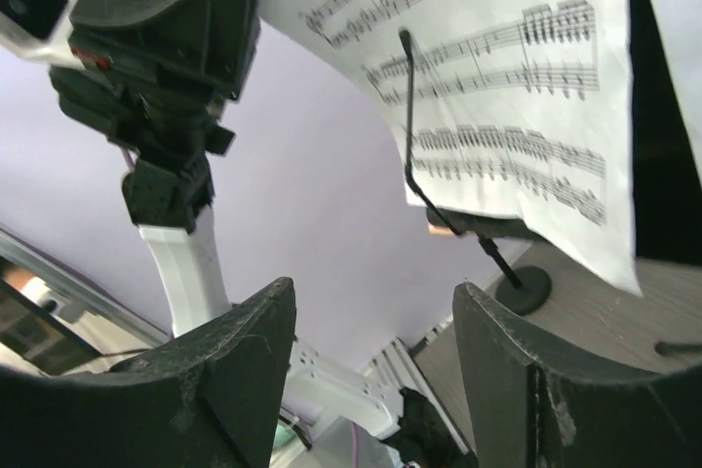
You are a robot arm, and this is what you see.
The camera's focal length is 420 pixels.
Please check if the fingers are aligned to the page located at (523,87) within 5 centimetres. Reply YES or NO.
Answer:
NO
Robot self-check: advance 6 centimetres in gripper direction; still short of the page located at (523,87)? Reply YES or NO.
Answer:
YES
